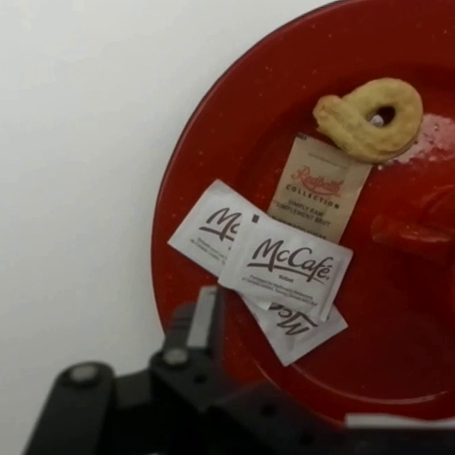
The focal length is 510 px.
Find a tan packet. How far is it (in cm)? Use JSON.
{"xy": [325, 176], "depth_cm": 27.6}
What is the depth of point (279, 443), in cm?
8.3
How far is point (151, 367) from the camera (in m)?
0.113
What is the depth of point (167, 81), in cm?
27.3
